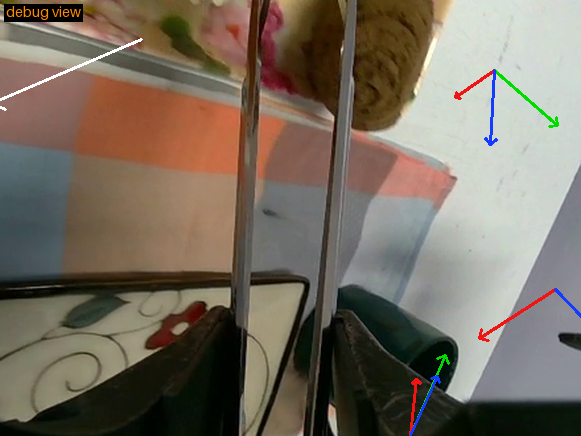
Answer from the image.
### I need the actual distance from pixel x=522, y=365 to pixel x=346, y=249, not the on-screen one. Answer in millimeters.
Approximately 473 mm.

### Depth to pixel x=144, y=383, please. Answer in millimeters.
Approximately 91 mm.

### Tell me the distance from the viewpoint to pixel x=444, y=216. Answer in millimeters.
Approximately 439 mm.

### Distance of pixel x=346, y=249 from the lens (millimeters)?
Approximately 362 mm.

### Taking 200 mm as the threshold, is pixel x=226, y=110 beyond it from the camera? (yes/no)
Yes.

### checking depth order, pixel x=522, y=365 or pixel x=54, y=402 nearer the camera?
Pixel x=54, y=402.

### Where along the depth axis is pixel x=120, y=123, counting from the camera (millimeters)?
Approximately 220 mm.

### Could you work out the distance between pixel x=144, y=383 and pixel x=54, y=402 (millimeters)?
Approximately 185 mm.

